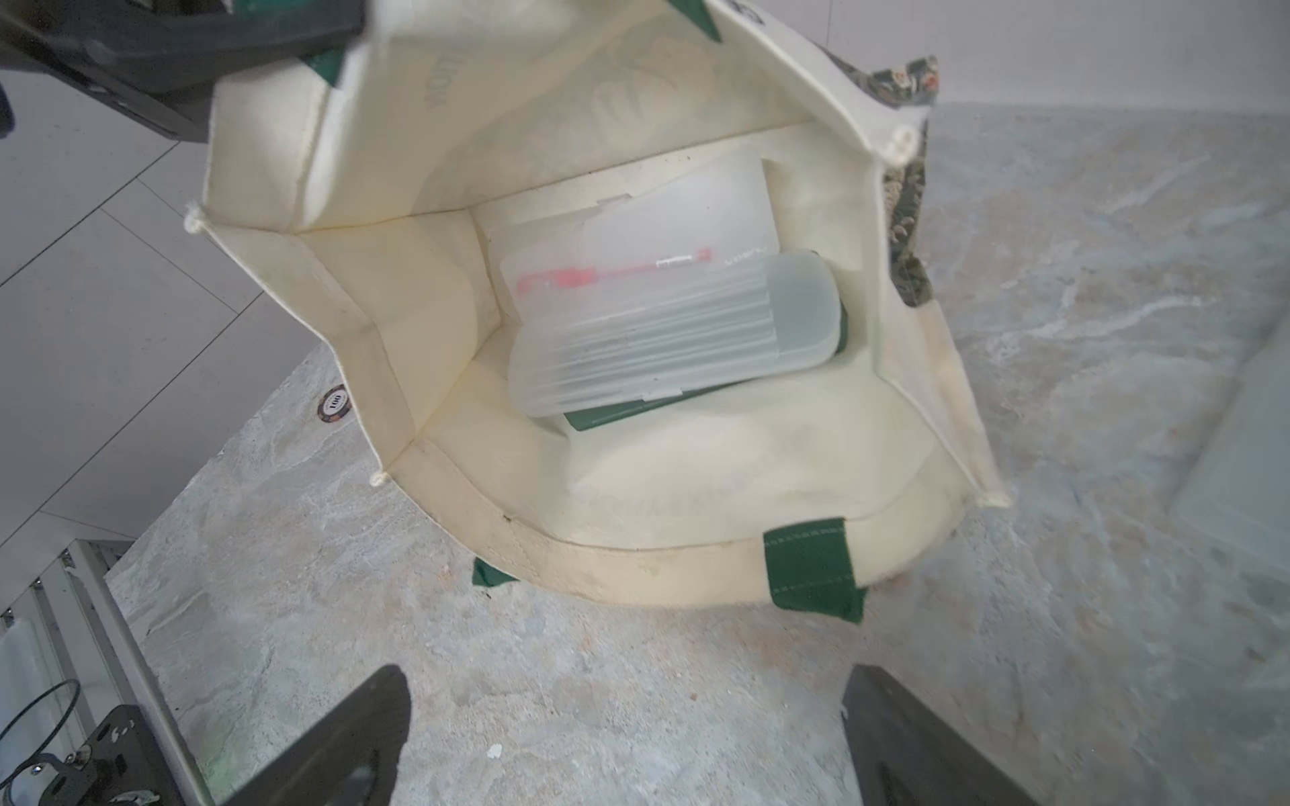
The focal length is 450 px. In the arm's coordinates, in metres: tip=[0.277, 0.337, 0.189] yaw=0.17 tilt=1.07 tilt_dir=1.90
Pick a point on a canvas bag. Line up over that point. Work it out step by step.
Canvas bag: at (664, 566)
Where the gripper would land: (723, 717)
Error right in the image ~ -0.022 m
Error up in the image ~ 0.066 m
Image right, in the arm's axes = (cos(yaw), sin(yaw)) = (cos(0.17), sin(0.17)) = (0.986, 0.169)
Image up, in the arm's axes = (-sin(yaw), cos(yaw)) = (-0.169, 0.986)
Move = error right * image right + error up * image up = -0.022 * (0.986, 0.169) + 0.066 * (-0.169, 0.986) = (-0.033, 0.061) m
New position = tip + move = (0.277, 0.337) + (-0.033, 0.061) = (0.244, 0.398) m
Length of the move = sqrt((-0.033)**2 + 0.061**2) = 0.069 m
Lined up to begin with (within 0.02 m)? 0.069 >= 0.02, so no
